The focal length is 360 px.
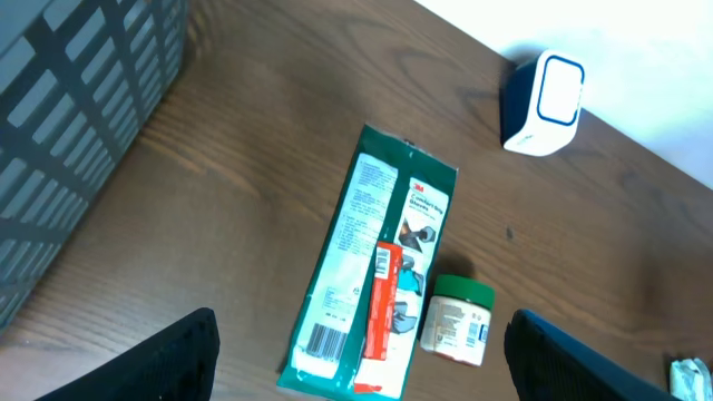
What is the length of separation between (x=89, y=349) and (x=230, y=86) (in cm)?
28.3

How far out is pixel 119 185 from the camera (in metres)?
0.339

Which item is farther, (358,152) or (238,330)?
(358,152)

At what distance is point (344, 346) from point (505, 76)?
454 mm

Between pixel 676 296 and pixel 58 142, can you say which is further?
pixel 676 296

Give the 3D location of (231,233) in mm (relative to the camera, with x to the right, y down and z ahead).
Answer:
(-130, 33, 367)

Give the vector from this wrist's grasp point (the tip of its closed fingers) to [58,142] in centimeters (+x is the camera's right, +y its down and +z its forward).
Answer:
(-16.9, -6.7, 10.7)

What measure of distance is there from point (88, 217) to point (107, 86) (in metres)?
0.160

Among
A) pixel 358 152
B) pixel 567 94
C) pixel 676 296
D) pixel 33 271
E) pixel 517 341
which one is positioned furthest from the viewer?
pixel 676 296

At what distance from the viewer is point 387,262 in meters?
0.403

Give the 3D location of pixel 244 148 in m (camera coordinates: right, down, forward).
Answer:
(-0.123, -0.056, 0.388)

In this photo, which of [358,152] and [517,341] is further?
[358,152]

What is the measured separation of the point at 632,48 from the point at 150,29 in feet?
1.877

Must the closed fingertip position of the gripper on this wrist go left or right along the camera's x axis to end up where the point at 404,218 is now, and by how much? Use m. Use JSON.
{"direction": "right", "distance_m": 0.055}

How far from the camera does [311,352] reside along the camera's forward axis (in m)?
0.362

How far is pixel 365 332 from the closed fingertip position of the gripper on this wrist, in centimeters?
30.2

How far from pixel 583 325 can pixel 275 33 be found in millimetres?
571

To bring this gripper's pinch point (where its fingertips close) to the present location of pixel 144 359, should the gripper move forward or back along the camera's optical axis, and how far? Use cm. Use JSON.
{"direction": "back", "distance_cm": 2.9}

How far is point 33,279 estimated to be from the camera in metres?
0.275

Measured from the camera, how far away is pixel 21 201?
0.197 metres

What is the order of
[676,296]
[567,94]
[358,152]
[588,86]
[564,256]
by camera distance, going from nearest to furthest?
[358,152] → [567,94] → [564,256] → [588,86] → [676,296]

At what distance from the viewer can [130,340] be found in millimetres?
320

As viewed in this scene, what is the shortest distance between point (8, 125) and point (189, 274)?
0.216 m

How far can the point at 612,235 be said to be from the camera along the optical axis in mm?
571

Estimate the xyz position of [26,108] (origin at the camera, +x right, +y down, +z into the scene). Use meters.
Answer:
(-0.152, -0.042, 0.164)

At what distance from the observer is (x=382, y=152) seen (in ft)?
1.446

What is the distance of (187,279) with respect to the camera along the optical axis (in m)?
0.345
